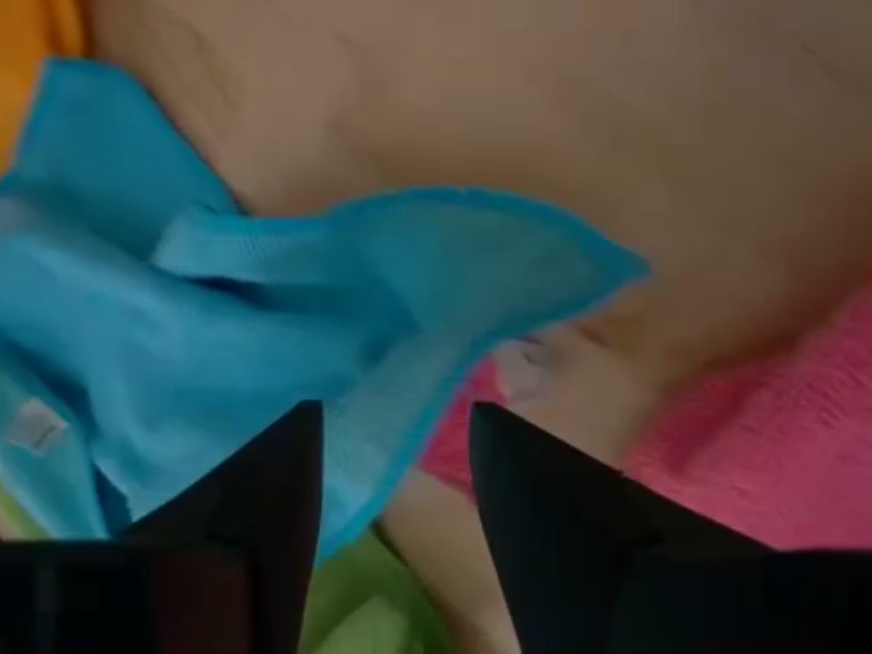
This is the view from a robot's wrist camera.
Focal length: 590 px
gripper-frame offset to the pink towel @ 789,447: 8.9 cm to the right, 1.5 cm down, 2.1 cm forward
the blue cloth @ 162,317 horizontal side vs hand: left
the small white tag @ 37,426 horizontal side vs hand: left
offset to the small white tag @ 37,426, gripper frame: 16.1 cm to the left, 8.1 cm down, 14.8 cm forward
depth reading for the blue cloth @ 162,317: 21.2 cm
